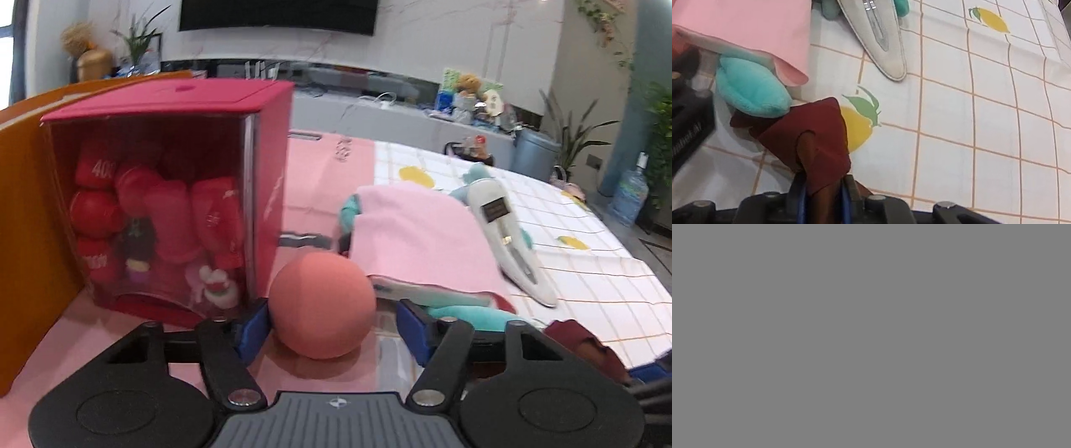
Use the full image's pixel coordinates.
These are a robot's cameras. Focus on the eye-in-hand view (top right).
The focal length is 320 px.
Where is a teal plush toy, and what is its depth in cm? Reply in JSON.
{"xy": [754, 86], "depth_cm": 17.3}
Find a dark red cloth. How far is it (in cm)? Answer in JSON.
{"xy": [818, 143], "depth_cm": 13.1}
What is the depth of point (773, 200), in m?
0.097
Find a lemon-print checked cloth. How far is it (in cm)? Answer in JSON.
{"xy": [979, 84], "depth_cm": 25.0}
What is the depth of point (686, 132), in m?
0.118
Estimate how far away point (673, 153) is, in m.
0.110
